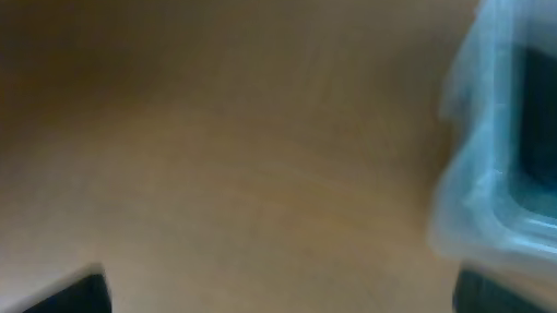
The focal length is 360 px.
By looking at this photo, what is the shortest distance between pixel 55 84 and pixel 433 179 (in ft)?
1.43

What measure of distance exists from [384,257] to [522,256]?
0.14 metres

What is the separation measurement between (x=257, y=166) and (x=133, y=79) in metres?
0.18

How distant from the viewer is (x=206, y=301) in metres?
0.33

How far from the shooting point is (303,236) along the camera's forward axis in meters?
0.35

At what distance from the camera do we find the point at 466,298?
0.284ft

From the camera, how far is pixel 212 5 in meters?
0.45

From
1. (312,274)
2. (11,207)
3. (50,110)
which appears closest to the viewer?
(312,274)

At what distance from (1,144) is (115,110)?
0.12 meters

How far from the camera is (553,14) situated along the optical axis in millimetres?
388

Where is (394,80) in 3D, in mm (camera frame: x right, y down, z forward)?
(135, -89, 409)

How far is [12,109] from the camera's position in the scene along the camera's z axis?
15.86 inches

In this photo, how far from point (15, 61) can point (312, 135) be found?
0.36m

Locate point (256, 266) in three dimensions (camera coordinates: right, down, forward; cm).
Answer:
(-2.1, 10.6, 34.0)

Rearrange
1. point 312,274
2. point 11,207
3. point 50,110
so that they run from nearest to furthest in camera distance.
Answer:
point 312,274 → point 11,207 → point 50,110

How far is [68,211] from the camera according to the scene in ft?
1.19

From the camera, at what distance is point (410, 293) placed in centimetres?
32.9

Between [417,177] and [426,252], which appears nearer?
[426,252]

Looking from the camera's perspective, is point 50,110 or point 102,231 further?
point 50,110

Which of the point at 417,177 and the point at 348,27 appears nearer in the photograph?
the point at 417,177

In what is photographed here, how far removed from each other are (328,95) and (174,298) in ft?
0.87

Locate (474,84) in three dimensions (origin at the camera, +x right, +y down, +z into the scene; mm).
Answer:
(227, -83, 405)

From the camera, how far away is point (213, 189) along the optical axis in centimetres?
36.7
